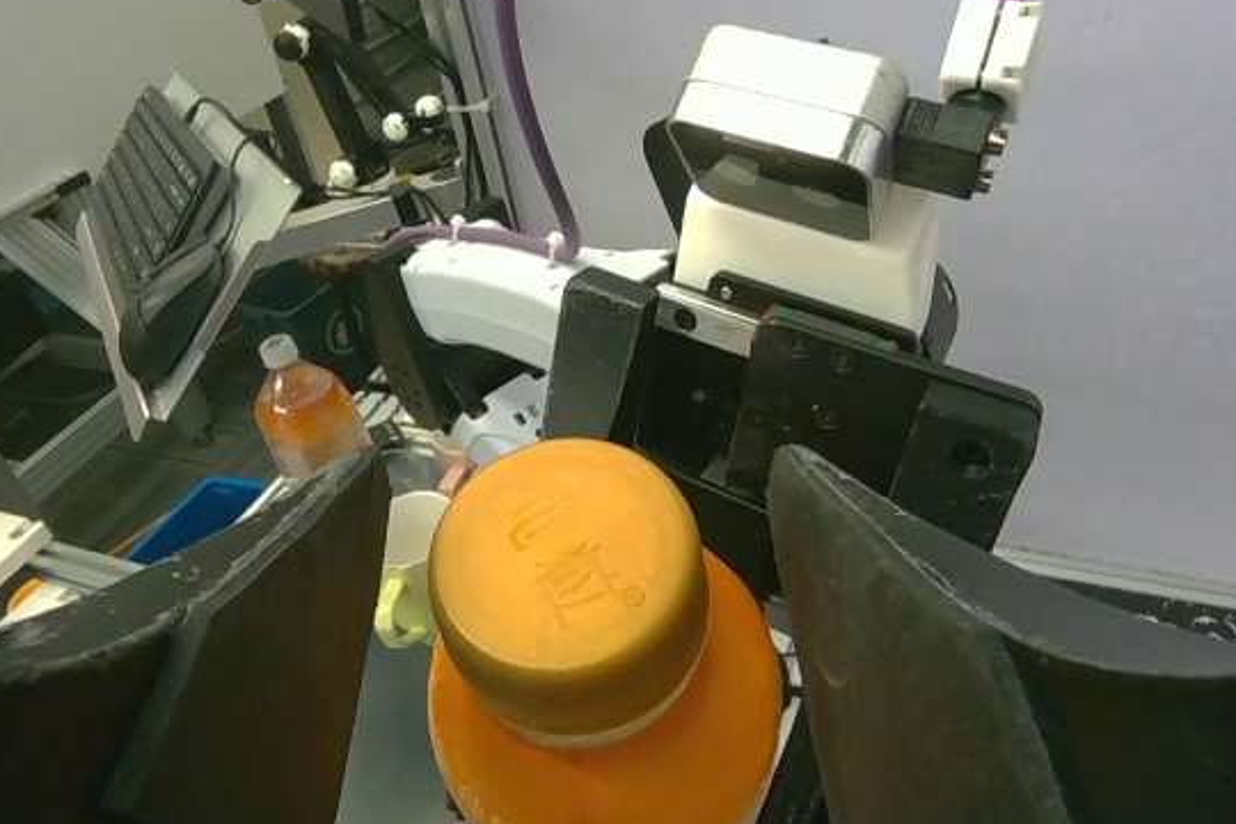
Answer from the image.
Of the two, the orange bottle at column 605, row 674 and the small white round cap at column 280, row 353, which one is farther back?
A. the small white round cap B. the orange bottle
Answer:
A
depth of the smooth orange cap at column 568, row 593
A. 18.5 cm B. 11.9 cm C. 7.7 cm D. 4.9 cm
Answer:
B
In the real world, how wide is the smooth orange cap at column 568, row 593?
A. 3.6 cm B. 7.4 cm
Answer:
A
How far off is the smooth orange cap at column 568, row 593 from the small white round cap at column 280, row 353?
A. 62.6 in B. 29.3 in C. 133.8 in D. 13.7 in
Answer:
B
